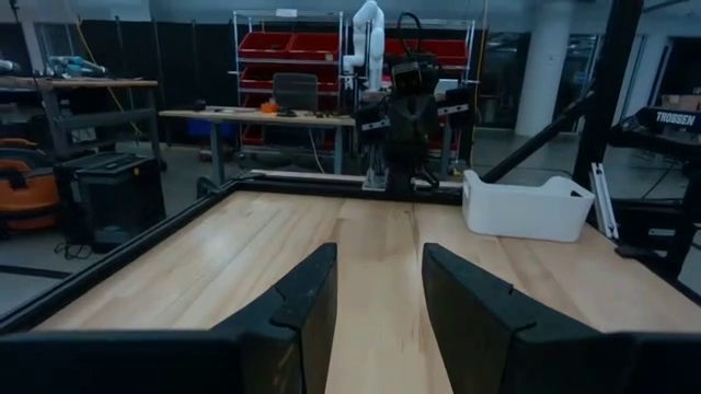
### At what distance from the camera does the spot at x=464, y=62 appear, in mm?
3801 mm

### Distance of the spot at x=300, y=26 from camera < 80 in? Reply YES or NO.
NO

